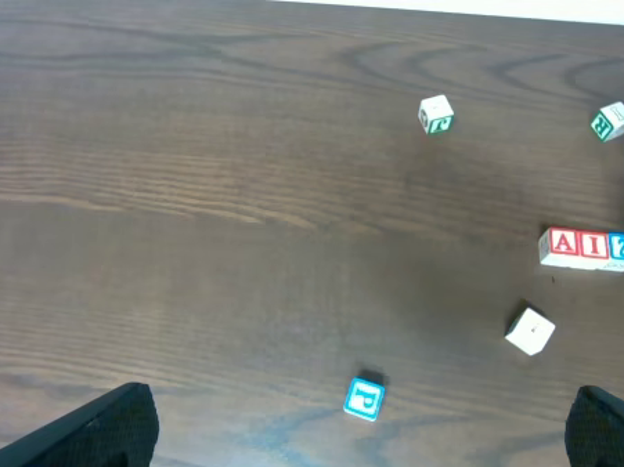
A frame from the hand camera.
> If you ran np.flipud on the photo, which side would the cube at (435, 109) appear on, right or left? Return JSON.
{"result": "right"}
> To tow the block at (530, 330) farther from the cube at (435, 109), which way should the robot drag it, right or left? Return JSON.
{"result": "right"}
> If a gradient fades the image to black at its bottom edge, which of the cube at (435, 109) or the block at (530, 330) would be dimmed more? Return JSON.
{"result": "the block"}
